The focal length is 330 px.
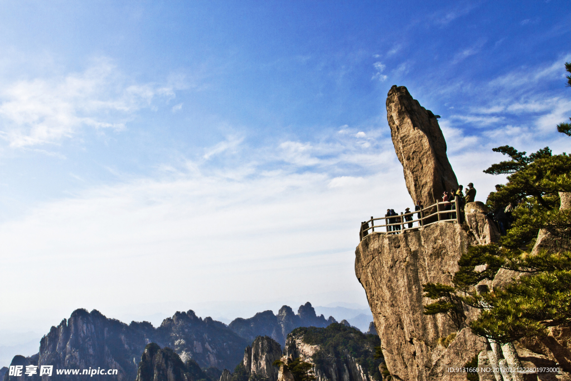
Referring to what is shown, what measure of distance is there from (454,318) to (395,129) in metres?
17.3

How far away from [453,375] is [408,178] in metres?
16.9

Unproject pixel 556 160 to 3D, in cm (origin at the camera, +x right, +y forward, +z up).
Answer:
(1009, 1225, 112)

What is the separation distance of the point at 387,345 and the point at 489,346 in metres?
13.4

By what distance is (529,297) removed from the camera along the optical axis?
952 cm

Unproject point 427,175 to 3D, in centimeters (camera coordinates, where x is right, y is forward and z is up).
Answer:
(1144, 2656, 117)

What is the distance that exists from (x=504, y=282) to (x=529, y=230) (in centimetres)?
242

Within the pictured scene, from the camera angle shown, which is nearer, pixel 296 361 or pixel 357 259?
pixel 357 259

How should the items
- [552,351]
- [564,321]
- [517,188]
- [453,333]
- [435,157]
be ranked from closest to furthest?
[564,321], [552,351], [517,188], [453,333], [435,157]

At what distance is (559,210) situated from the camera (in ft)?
37.6

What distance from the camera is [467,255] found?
13984mm

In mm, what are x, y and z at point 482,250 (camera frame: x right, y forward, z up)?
(8034, 13430, -2455)

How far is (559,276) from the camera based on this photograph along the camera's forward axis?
365 inches

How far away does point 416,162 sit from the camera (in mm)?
27766

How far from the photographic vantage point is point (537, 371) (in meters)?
11.1

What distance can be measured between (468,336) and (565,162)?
8.76 m

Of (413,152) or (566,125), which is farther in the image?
(413,152)

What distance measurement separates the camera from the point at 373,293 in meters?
26.4

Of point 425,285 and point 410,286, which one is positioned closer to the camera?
point 425,285

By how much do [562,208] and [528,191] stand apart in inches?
162

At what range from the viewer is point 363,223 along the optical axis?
28.0m

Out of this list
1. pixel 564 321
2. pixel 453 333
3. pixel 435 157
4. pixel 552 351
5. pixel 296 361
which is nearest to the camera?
pixel 564 321

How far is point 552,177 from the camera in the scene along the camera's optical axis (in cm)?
1121
